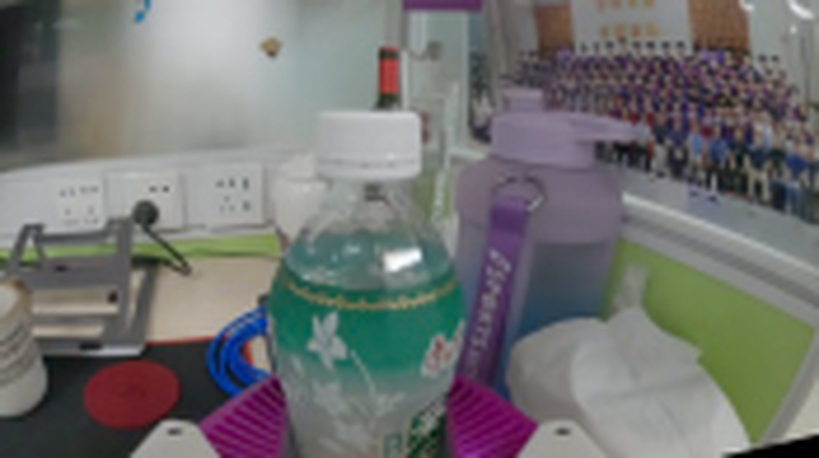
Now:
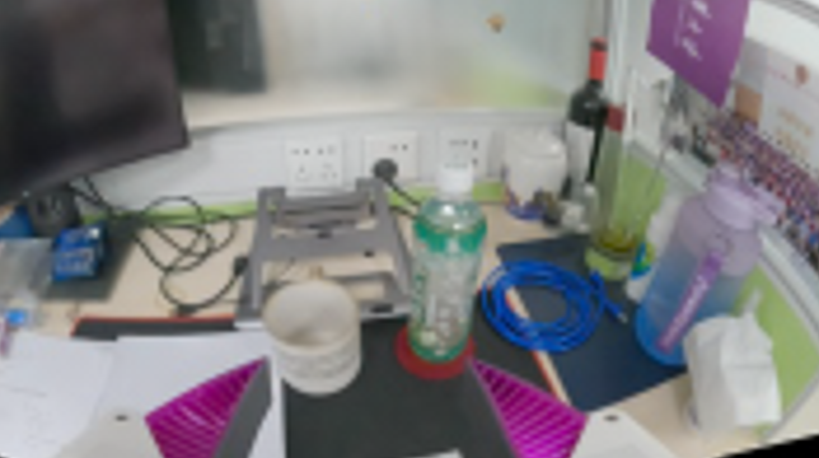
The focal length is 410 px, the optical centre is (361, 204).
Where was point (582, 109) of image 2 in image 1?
hidden
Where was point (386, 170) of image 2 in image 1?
[145, 214]
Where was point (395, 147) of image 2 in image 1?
[155, 188]
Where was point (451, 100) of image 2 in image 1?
[224, 138]
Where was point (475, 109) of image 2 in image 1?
[251, 147]
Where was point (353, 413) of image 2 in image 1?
[19, 441]
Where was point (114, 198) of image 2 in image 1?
out of view
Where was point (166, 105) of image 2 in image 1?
out of view
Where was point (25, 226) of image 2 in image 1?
out of view
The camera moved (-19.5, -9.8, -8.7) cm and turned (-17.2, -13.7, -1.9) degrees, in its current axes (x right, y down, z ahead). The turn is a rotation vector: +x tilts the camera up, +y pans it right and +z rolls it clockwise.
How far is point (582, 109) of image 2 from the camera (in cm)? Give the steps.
In image 1: hidden, so can't triangulate
Depth ≈ 53.8 cm
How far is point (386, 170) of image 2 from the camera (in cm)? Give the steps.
In image 1: (145, 214)
Lens distortion: too large to triangulate
Depth ≈ 60.6 cm
